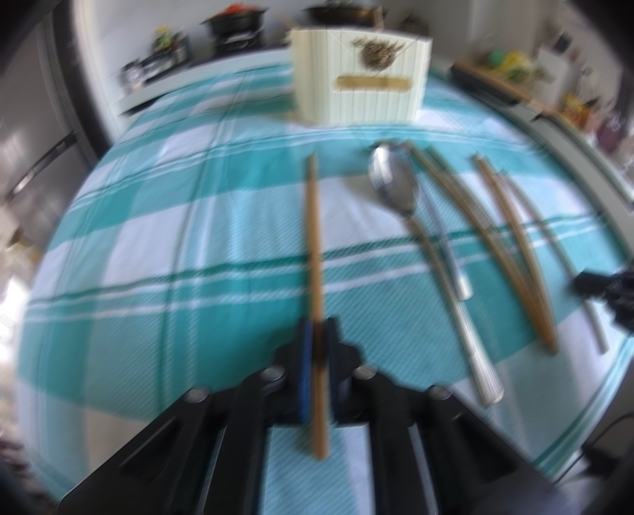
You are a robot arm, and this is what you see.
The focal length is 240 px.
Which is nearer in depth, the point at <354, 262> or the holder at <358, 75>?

point at <354, 262>

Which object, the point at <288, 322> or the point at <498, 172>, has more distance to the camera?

point at <498, 172>

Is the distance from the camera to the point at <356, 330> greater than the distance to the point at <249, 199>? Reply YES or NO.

NO

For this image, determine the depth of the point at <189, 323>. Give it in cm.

13

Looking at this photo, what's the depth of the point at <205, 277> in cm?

15

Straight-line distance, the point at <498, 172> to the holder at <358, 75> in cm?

20

